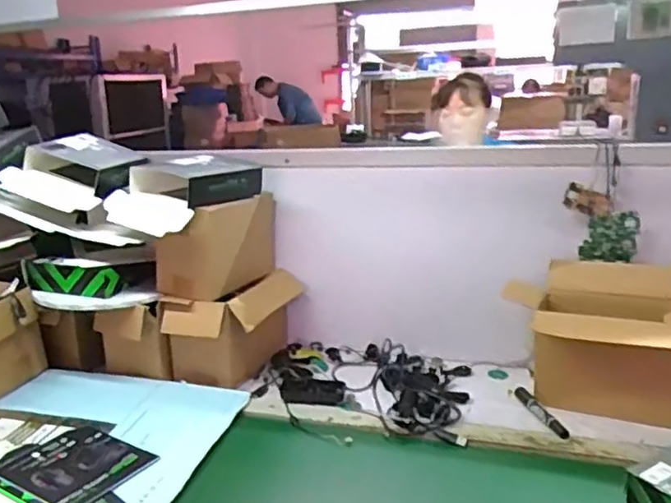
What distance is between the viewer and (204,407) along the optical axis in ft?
3.58

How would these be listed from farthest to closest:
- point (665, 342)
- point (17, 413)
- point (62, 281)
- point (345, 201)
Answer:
point (345, 201) → point (62, 281) → point (17, 413) → point (665, 342)

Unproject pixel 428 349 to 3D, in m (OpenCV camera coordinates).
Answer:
(0.194, 0.207, 1.366)

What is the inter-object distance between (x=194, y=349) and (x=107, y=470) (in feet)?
1.07

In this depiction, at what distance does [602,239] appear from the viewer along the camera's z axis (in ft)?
3.64

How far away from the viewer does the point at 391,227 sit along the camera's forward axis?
4.613 feet

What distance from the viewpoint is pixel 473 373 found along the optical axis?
1.22m

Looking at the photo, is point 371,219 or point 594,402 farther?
point 371,219

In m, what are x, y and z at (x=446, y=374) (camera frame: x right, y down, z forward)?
(0.203, 0.227, 1.201)

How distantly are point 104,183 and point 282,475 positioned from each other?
686 mm

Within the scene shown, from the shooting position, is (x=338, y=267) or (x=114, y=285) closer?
(x=114, y=285)

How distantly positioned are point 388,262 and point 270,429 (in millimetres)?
508

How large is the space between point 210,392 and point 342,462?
1.029ft

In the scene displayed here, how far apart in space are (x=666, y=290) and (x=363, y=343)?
1.929ft

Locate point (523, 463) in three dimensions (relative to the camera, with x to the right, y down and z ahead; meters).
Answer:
(0.266, 0.302, 0.931)

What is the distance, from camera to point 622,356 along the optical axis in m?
1.01

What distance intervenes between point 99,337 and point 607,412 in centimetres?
91.1

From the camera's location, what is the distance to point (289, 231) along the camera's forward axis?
4.437 feet

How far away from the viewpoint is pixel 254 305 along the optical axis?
3.791 feet

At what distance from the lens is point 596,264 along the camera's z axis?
1.13m

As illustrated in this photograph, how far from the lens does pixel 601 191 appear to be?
1.10 meters

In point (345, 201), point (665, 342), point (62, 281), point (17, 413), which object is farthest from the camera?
point (345, 201)
